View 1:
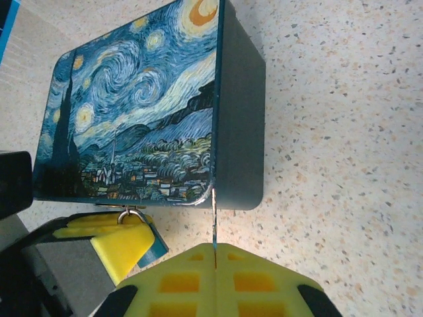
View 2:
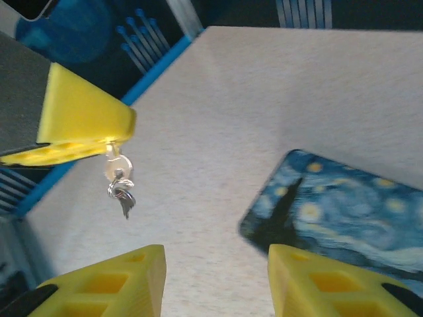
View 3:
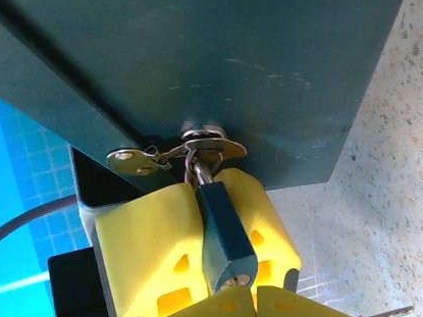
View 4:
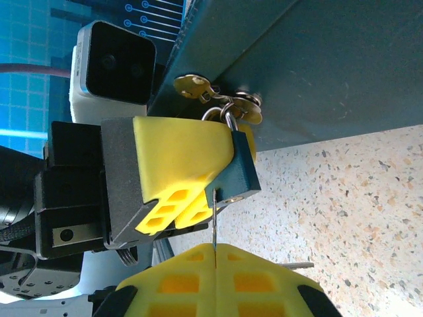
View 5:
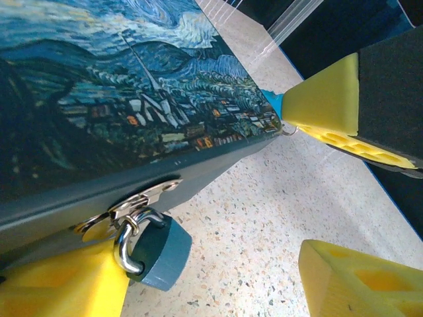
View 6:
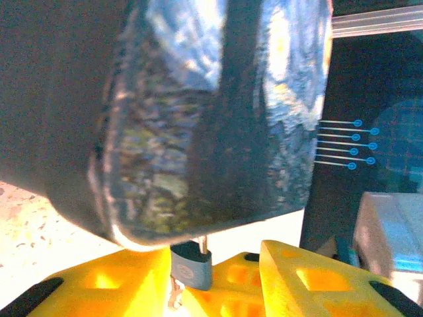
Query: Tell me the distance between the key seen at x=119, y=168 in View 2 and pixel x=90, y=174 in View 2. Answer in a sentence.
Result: They're about 518 mm apart.
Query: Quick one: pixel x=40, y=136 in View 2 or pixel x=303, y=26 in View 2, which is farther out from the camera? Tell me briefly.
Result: Pixel x=303, y=26 in View 2.
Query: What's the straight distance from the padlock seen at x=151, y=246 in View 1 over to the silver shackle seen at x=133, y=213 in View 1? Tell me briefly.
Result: roughly 27 mm
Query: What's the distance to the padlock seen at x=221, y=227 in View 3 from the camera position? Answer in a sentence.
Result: It's about 97 mm away.
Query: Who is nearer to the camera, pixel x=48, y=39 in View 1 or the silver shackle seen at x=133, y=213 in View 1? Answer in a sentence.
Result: It's the silver shackle seen at x=133, y=213 in View 1.
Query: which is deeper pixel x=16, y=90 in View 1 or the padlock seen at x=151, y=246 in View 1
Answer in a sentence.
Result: Pixel x=16, y=90 in View 1 is the more distant one.
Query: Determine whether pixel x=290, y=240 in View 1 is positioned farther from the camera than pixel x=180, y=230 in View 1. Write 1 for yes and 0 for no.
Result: 0
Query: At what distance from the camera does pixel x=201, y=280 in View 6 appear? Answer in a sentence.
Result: It's 134 mm away.
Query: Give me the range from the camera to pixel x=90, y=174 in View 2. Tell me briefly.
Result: Maybe 589 mm.
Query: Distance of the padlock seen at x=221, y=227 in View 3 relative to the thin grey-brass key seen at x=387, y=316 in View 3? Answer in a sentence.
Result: They're about 147 mm apart.
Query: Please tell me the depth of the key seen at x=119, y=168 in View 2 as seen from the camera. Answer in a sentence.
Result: The camera is 127 mm from the key seen at x=119, y=168 in View 2.
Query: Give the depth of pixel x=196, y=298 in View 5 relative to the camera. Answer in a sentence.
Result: Its depth is about 129 mm.
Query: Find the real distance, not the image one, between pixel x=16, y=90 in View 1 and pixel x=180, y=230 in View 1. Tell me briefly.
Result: Straight line: 444 mm.
